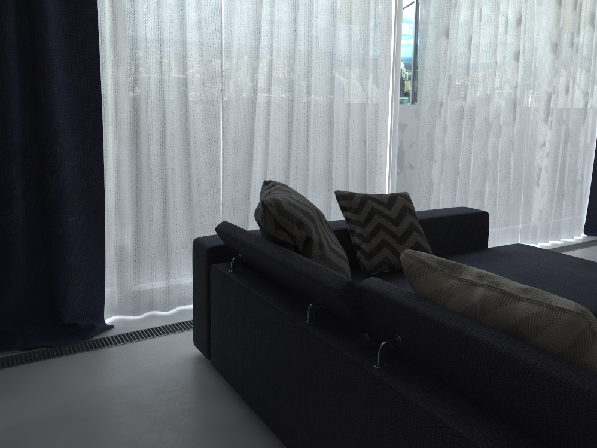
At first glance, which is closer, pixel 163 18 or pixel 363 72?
pixel 163 18

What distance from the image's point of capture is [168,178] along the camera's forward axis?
2.58m

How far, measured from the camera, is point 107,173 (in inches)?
96.0

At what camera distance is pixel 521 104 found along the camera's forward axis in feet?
12.4

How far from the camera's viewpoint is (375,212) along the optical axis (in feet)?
7.72

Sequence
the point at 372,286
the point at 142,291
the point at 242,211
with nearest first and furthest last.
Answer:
the point at 372,286 → the point at 142,291 → the point at 242,211

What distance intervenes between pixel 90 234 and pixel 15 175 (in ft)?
1.34

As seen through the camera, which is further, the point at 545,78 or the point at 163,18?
the point at 545,78

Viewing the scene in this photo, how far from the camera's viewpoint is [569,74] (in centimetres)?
394

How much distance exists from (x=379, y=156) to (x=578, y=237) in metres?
2.29

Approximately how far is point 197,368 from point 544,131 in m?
3.10

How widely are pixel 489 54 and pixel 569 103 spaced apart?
40.7 inches

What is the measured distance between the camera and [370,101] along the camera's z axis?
315 centimetres

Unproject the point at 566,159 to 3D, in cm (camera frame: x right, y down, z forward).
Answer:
(212, -51, 416)

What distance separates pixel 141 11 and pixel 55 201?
3.13 feet

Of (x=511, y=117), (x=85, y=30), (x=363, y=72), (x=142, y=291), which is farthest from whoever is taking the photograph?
(x=511, y=117)

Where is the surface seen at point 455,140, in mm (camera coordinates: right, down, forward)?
(1044, -553, 3483)

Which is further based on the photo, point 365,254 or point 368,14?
point 368,14

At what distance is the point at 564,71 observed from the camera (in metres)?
3.95

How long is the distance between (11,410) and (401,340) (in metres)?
1.40

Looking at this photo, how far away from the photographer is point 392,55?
326cm

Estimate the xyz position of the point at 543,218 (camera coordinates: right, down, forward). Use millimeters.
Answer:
(1927, -50, 4179)

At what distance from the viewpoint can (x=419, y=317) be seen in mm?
1171
